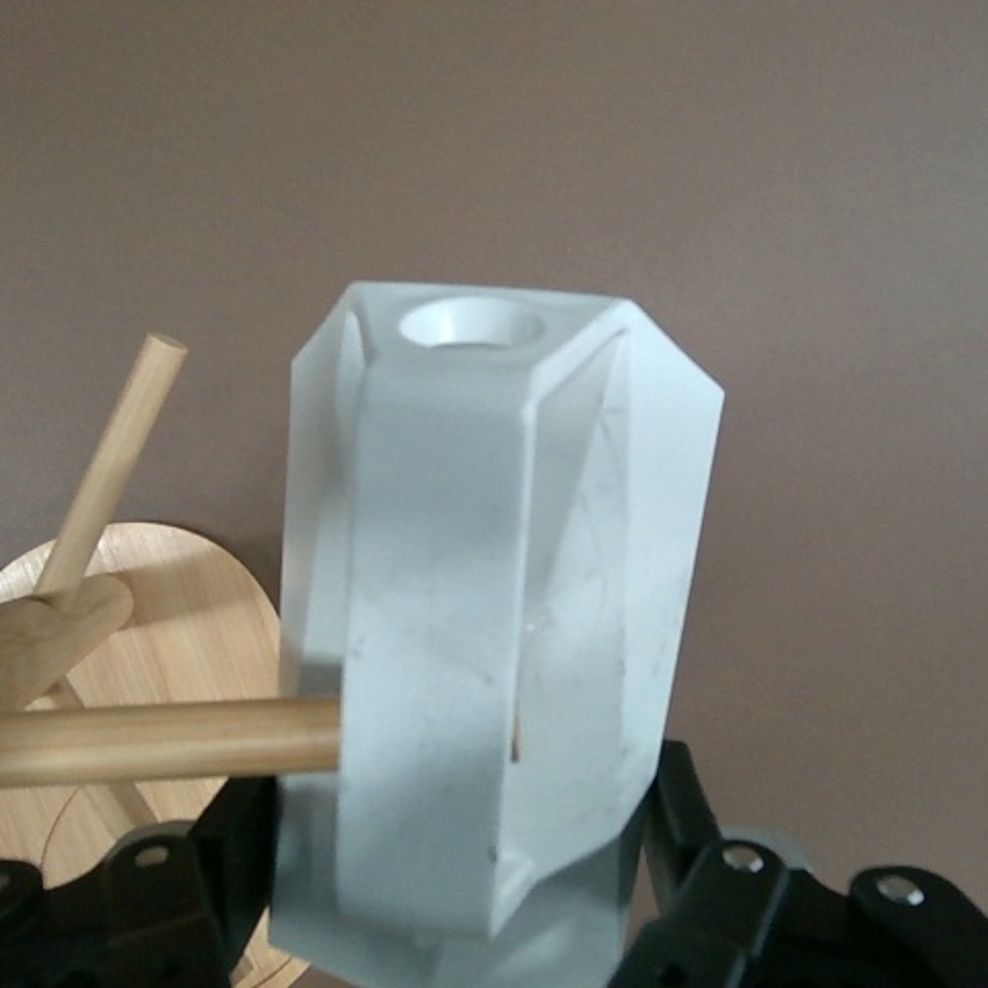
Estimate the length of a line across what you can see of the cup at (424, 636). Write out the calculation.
Physical size ≈ 6.5 cm
Edges: (284, 630), (679, 647)
Apparent size = sqrt((679 - 284)^2 + (647 - 630)^2) = 395 px
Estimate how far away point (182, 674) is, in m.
0.341
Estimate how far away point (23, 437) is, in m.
0.330
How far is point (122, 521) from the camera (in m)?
0.342
